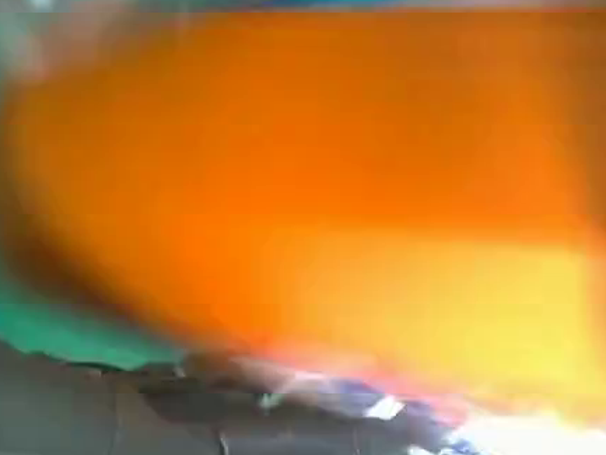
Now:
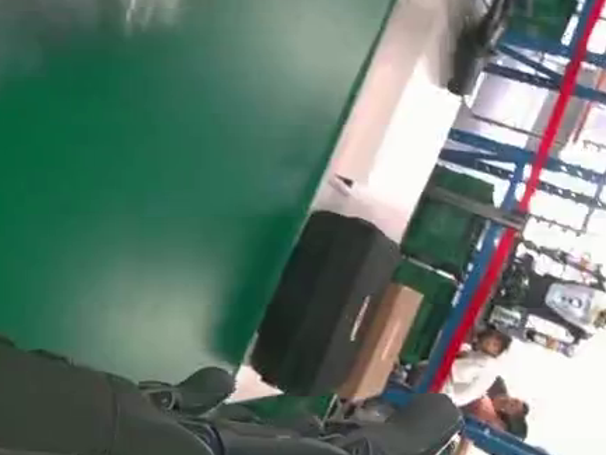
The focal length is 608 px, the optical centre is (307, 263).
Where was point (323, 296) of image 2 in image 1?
out of view
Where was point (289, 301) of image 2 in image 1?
out of view
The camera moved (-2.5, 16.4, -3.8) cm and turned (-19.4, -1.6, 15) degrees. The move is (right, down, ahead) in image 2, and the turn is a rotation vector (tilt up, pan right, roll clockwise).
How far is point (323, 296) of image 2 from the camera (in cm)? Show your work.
Same point in image 1: out of view, so can't triangulate
Depth ≈ 84.4 cm
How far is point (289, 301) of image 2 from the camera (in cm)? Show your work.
Same point in image 1: out of view, so can't triangulate
Depth ≈ 84.8 cm
